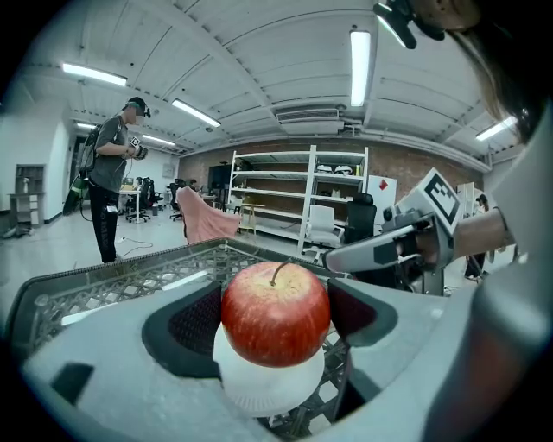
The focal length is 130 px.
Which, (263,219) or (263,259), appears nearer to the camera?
(263,259)

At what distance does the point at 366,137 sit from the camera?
90.26 inches

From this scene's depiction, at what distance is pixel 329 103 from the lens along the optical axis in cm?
199.9

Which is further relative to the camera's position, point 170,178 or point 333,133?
point 170,178

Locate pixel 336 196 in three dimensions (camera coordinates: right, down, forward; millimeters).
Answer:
(1160, -424, 2401)

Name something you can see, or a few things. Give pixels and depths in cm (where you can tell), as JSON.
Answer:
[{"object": "plate", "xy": [268, 388]}, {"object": "person", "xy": [107, 191]}, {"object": "apple", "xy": [277, 313]}, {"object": "office chair", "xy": [324, 229], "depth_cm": 229.0}]

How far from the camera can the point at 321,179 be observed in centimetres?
263.4

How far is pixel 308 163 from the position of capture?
3.09 meters

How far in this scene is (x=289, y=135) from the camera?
312.7 cm

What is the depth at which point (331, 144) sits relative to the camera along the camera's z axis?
2837mm

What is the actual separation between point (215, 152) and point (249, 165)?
2269 millimetres

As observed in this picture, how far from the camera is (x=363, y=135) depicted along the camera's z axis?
2.28m

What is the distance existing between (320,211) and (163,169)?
7030mm

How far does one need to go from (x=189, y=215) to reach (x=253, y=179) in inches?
105.28

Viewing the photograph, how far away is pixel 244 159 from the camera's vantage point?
10.837 feet

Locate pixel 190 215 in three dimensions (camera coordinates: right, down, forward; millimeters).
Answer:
(-926, -29, 1252)

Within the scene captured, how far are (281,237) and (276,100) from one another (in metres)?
3.08

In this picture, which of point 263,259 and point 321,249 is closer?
point 263,259
